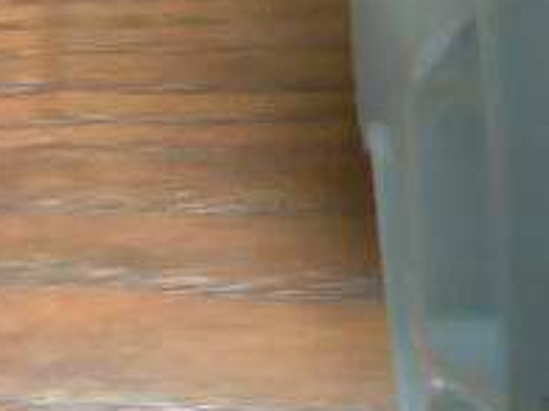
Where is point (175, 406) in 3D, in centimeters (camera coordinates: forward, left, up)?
(18.0, 1.9, -3.9)

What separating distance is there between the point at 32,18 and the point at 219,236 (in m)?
0.059

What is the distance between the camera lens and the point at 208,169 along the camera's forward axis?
18.3 centimetres

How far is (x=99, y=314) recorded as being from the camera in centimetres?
18.2

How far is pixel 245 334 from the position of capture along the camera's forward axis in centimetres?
18.0

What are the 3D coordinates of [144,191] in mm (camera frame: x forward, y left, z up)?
(183, 26, 3)

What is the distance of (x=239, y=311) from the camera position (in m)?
0.181

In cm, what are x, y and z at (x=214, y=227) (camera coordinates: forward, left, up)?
(18.2, 1.2, -0.4)

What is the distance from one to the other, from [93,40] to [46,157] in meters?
0.026

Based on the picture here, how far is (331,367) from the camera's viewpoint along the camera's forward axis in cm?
17.9

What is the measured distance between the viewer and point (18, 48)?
0.610 feet

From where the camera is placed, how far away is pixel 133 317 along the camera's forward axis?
0.596 feet

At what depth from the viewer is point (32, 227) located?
184 millimetres

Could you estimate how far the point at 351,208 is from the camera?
181mm
